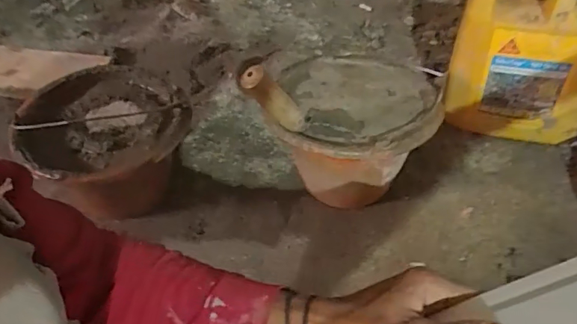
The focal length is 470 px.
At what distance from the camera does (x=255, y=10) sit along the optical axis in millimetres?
1234

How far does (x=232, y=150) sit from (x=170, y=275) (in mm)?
473

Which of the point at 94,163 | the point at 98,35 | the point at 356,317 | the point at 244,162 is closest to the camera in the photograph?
the point at 356,317

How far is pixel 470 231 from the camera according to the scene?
2.391 ft

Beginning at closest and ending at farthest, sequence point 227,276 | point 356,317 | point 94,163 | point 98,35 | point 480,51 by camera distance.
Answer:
1. point 356,317
2. point 227,276
3. point 94,163
4. point 480,51
5. point 98,35

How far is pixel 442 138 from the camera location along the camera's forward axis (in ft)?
2.81

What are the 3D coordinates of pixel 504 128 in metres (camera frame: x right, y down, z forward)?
(0.391, -0.060, 0.843)

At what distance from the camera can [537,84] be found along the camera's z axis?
0.76m

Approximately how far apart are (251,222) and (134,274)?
36.4cm

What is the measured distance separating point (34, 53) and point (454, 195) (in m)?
0.98

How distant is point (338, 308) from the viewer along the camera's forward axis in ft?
1.18

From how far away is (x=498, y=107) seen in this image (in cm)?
81.7

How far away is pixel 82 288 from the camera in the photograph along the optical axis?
409 mm

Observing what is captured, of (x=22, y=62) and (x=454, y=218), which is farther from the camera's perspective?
(x=22, y=62)

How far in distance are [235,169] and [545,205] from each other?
50.9cm

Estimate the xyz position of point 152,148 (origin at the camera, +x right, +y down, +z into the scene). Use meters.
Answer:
(-0.203, -0.019, 0.695)

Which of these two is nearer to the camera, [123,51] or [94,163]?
[94,163]

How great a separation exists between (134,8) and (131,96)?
63.0cm

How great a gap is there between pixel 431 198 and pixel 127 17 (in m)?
0.98

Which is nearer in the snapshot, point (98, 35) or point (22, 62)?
point (22, 62)

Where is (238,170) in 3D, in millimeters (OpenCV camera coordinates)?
(-89, 15, 834)

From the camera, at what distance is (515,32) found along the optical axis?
0.72 meters

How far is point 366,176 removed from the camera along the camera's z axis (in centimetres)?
69.4
